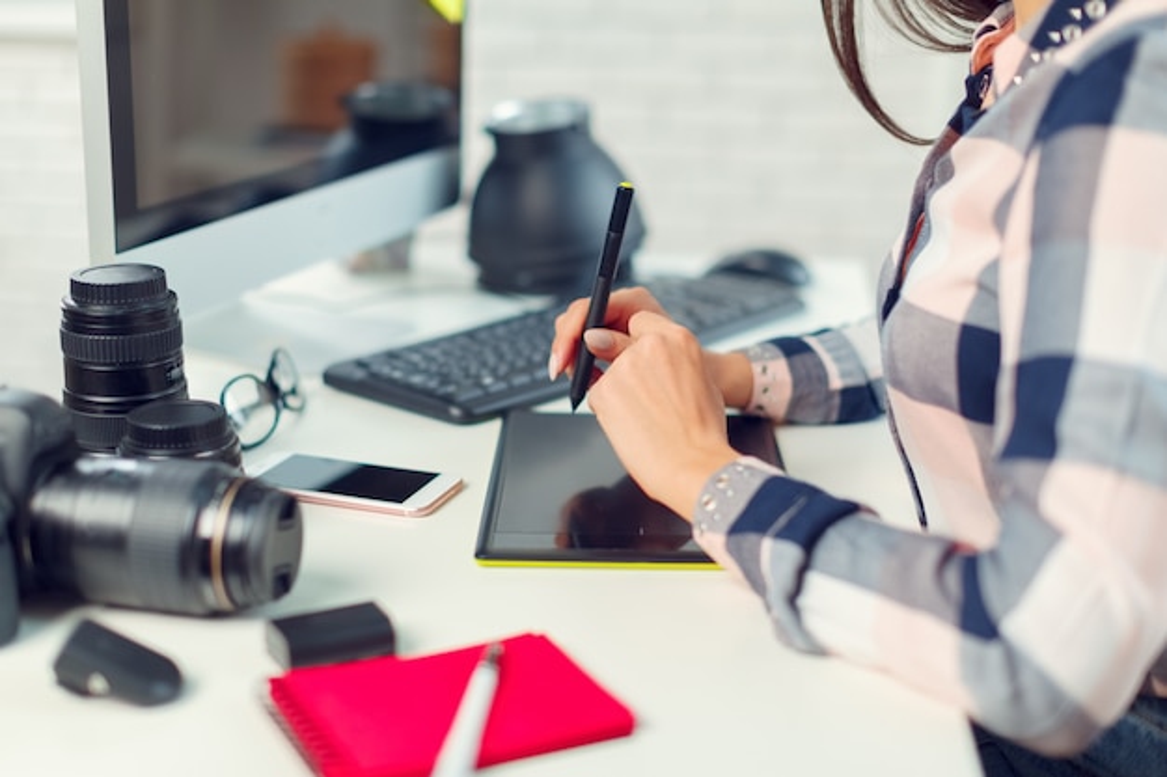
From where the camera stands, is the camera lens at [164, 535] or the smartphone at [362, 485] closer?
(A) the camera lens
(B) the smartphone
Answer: A
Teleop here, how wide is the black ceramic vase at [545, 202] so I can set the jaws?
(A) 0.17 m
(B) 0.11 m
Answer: A
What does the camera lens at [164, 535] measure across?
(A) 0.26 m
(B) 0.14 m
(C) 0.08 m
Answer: C
